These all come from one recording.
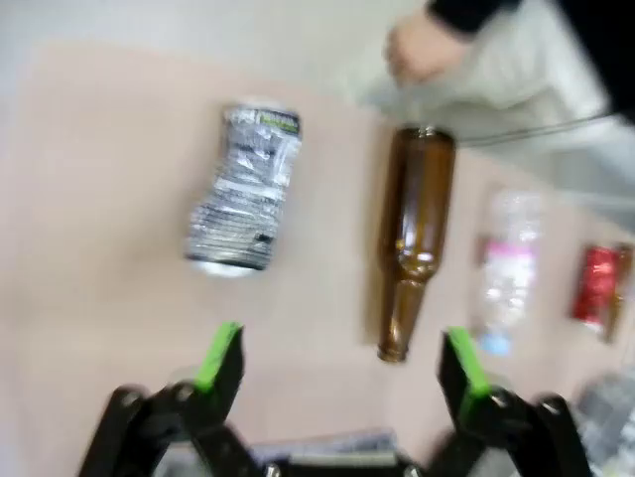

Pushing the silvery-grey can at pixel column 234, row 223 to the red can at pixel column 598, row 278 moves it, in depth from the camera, farther
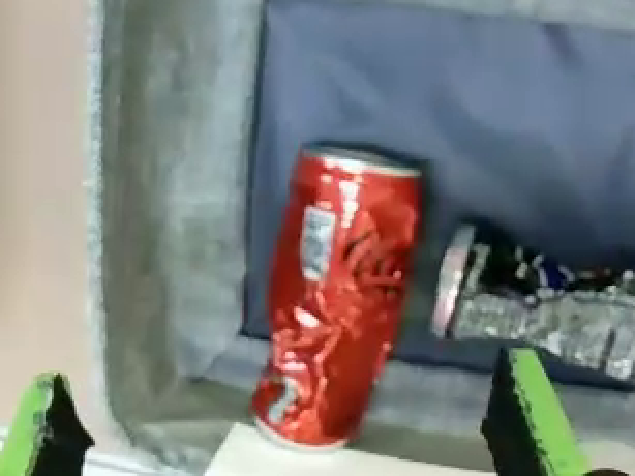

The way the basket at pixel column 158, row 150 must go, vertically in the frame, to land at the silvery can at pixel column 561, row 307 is down.
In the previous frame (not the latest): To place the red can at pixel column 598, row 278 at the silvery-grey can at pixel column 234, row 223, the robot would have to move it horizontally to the left in the image.
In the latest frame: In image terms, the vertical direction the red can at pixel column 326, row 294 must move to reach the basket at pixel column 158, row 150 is up.
